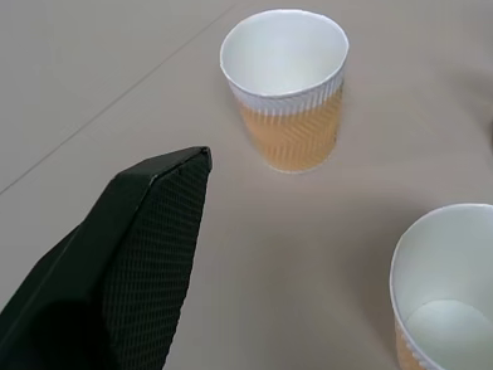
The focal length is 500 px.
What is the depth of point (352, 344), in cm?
25.3
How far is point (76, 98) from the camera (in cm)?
38.3
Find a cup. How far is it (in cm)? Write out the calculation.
Location: (284, 56)
Endpoints: (271, 165), (289, 8)
Apparent size = √((289 − 271)² + (165 − 8)²) = 158 px
Actual size ≈ 9.6 cm
Depth = focal length × actual size ÷ apparent size = 500 × 9.6 ÷ 158 = 30.4 cm
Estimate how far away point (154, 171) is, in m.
0.08
